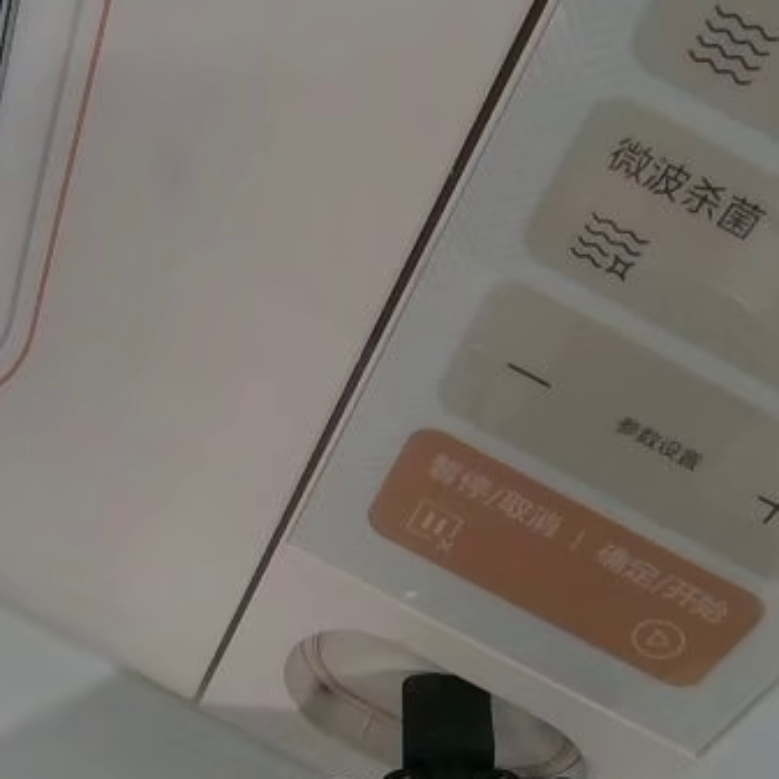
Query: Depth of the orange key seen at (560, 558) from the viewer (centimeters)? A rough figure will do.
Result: About 14cm
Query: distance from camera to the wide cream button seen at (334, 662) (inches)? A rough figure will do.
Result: About 6in
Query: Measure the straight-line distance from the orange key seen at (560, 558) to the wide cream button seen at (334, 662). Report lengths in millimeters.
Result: About 50mm
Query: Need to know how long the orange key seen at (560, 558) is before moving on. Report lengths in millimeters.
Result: About 59mm
